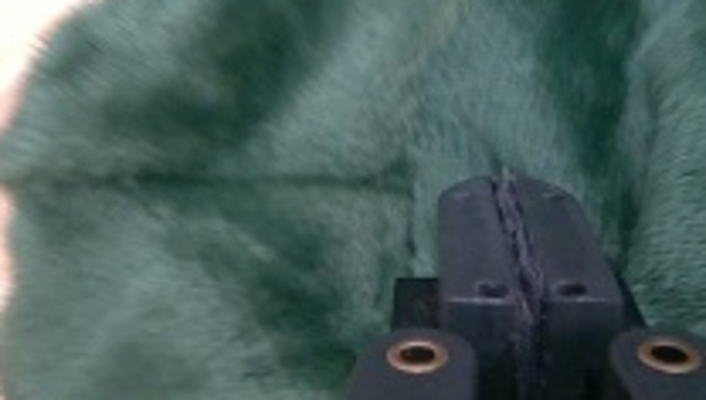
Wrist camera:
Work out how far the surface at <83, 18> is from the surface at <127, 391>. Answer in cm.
About 6.4 cm

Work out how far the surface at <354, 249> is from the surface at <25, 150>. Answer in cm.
About 5.5 cm

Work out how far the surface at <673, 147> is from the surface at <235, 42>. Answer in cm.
About 7.8 cm

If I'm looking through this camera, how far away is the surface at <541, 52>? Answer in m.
About 0.136 m

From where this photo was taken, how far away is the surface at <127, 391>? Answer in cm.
About 11.9 cm

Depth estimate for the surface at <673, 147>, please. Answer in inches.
About 4.9 in

